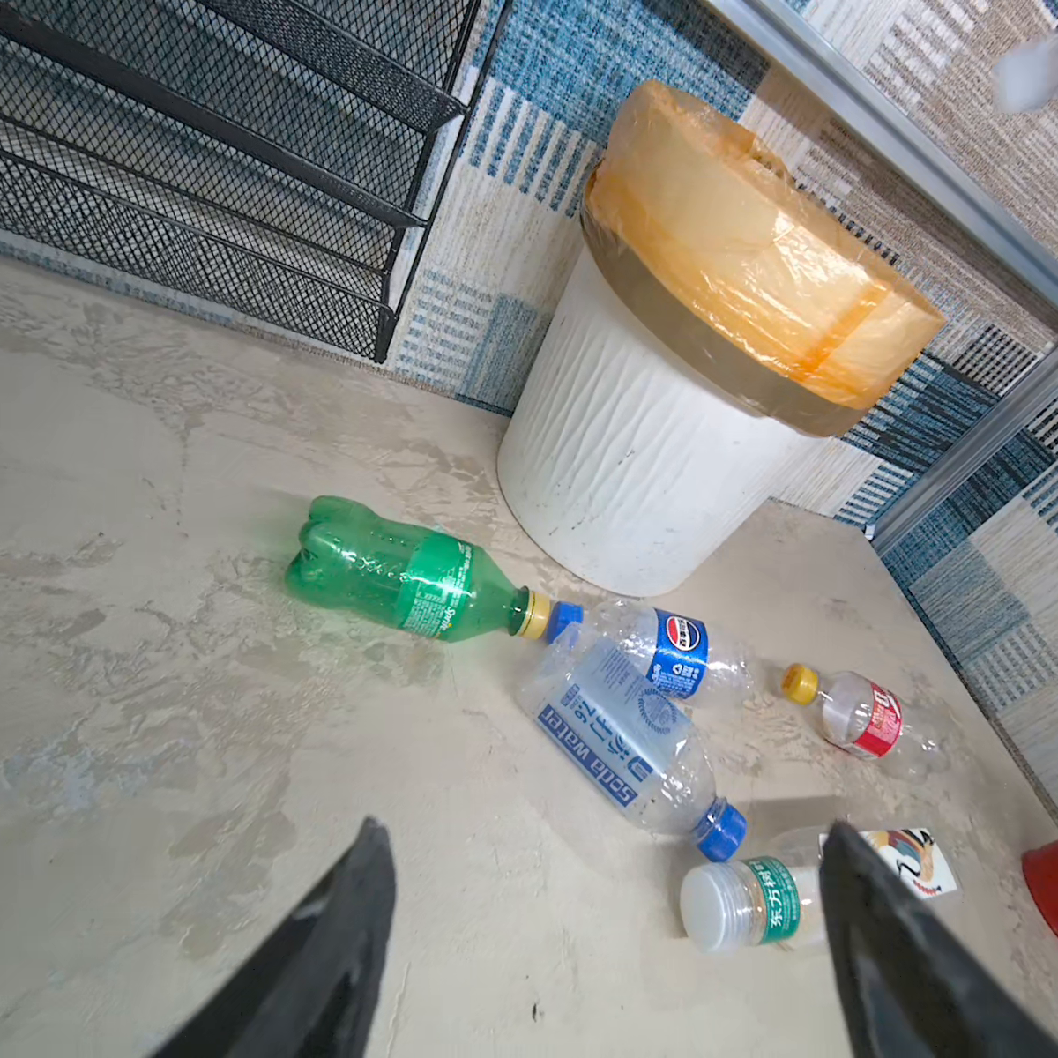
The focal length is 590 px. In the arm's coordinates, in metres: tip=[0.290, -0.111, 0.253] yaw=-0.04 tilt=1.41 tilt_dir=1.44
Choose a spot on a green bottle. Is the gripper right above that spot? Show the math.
Green bottle: pixel (398, 571)
Spot straight below the gripper: below the image
Gap right in the image ≈ -0.036 m
Gap up in the image ≈ 0.213 m
Image right, in the arm's axes = (cos(yaw), sin(yaw)) = (cos(-0.04), sin(-0.04)) = (0.999, -0.040)
Image up, in the arm's axes = (-sin(yaw), cos(yaw)) = (0.040, 0.999)
Move = gap right × image right + gap up × image up = -0.036 × (0.999, -0.040) + 0.213 × (0.040, 0.999) = (-0.027, 0.214) m
Goal = tip + move = (0.290, -0.111) + (-0.027, 0.214) = (0.263, 0.103) m
Length of the move = √((-0.027)² + 0.214²) = 0.216 m
Lined up (within 0.02 m)? 0.216 ≥ 0.02, so no
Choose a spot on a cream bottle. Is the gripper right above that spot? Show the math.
Cream bottle: pixel (755, 902)
Spot straight below the gripper: below the image
Gap right in the image ≈ 0.204 m
Gap up in the image ≈ 0.094 m
Image right, in the arm's axes = (cos(yaw), sin(yaw)) = (cos(-0.04), sin(-0.04)) = (0.999, -0.040)
Image up, in the arm's axes = (-sin(yaw), cos(yaw)) = (0.040, 0.999)
Move = gap right × image right + gap up × image up = 0.204 × (0.999, -0.040) + 0.094 × (0.040, 0.999) = (0.208, 0.086) m
Goal = tip + move = (0.290, -0.111) + (0.208, 0.086) = (0.498, -0.025) m
Length of the move = √(0.208² + 0.086²) = 0.225 m
Lined up (within 0.02 m)? 0.225 ≥ 0.02, so no
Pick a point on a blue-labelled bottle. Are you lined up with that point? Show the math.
Blue-labelled bottle: pixel (673, 646)
Spot straight below the gripper: below the image
Gap right in the image ≈ 0.159 m
Gap up in the image ≈ 0.240 m
Image right, in the arm's axes = (cos(yaw), sin(yaw)) = (cos(-0.04), sin(-0.04)) = (0.999, -0.040)
Image up, in the arm's axes = (-sin(yaw), cos(yaw)) = (0.040, 0.999)
Move = gap right × image right + gap up × image up = 0.159 × (0.999, -0.040) + 0.240 × (0.040, 0.999) = (0.168, 0.233) m
Goal = tip + move = (0.290, -0.111) + (0.168, 0.233) = (0.458, 0.122) m
Length of the move = √(0.168² + 0.233²) = 0.287 m
Lined up (within 0.02 m)? 0.287 ≥ 0.02, so no
